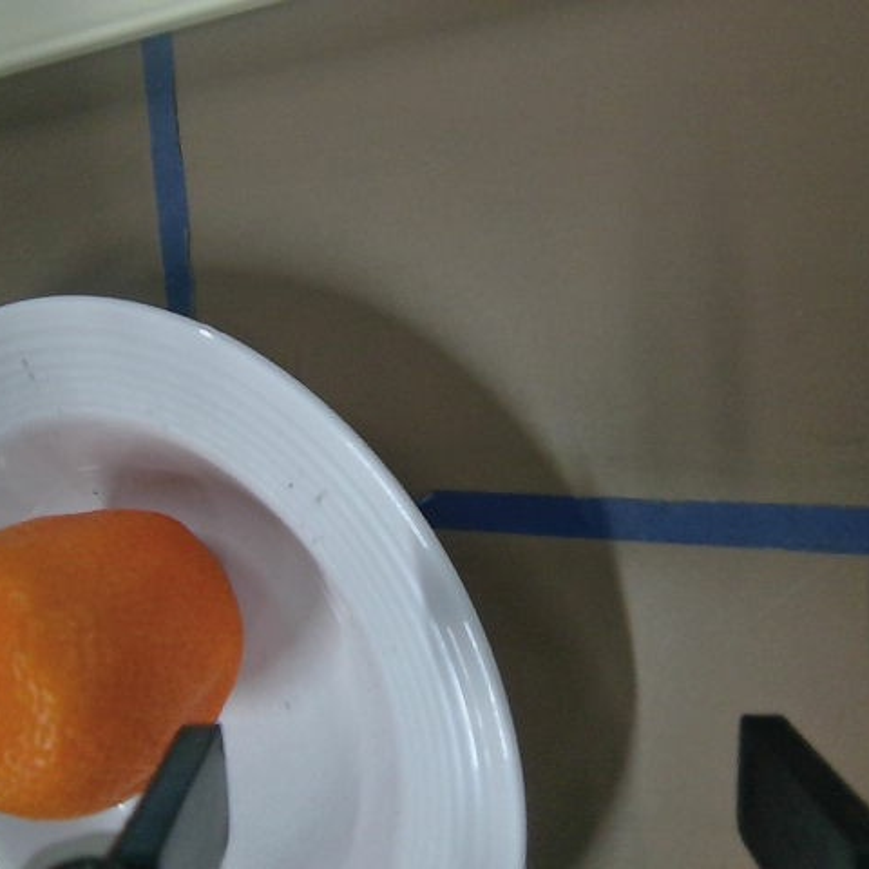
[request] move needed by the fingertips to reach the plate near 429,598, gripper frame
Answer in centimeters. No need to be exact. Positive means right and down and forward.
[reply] (-1, -2, +1)
